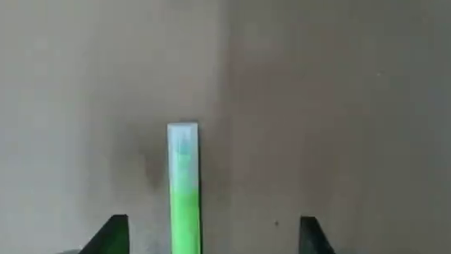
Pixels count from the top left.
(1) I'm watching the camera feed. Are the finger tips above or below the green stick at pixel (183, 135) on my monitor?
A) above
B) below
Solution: B) below
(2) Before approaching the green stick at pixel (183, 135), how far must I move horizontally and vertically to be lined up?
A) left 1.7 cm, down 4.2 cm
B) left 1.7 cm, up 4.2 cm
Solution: B) left 1.7 cm, up 4.2 cm
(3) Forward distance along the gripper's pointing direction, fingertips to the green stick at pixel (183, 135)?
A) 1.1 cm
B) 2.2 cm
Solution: A) 1.1 cm
